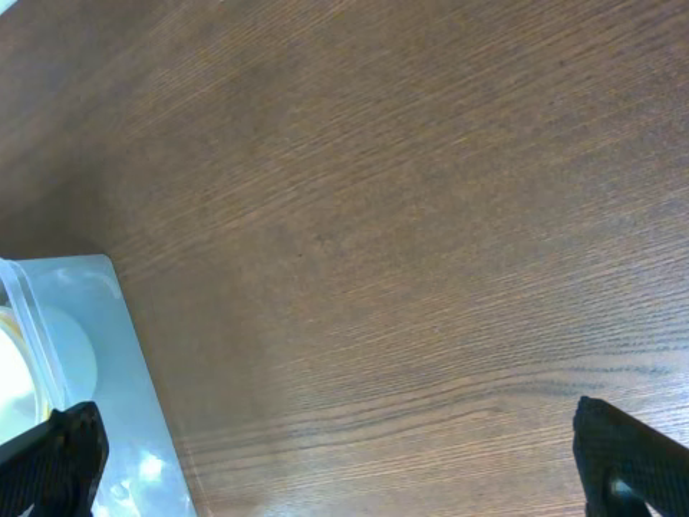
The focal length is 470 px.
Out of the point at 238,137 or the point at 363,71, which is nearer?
the point at 363,71

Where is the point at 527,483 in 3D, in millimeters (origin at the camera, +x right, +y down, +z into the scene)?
(118, 145, 303)

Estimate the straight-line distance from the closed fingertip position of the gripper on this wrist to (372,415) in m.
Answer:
0.246

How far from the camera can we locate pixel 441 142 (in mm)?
288

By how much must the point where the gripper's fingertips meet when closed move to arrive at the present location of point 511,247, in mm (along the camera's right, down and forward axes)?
(104, -41, 190)

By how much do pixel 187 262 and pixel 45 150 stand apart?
0.164m

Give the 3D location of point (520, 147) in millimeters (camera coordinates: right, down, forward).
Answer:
(103, -65, 275)

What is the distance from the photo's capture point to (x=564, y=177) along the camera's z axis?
0.271m

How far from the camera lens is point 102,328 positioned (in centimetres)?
35.1

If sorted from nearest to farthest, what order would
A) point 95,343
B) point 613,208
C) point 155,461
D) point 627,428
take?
point 627,428, point 613,208, point 95,343, point 155,461

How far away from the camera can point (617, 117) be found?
25.9 cm

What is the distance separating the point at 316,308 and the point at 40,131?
0.280m

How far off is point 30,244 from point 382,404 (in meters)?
0.334

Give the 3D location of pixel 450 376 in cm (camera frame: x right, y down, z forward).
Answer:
(6.9, 7.8, 30.8)

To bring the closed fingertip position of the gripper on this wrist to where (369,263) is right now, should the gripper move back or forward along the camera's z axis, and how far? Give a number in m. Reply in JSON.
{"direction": "forward", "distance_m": 0.218}

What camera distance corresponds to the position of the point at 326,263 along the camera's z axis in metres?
0.322

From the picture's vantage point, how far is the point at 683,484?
6.4 cm

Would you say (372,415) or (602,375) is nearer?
(602,375)

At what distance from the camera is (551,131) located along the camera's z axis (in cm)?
26.9

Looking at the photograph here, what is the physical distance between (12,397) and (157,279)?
0.138 meters

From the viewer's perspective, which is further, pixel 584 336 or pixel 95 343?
pixel 95 343

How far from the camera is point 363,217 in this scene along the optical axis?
1.015ft

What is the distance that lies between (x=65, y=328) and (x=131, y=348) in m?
0.063

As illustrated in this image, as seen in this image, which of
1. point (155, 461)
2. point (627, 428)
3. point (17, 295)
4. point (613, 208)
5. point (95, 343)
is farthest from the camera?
point (155, 461)

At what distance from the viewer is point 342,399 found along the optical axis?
33.3 centimetres

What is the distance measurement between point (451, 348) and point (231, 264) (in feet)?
0.547

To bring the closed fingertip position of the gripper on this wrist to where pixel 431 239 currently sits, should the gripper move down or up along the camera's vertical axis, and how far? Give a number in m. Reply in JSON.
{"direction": "up", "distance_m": 0.047}
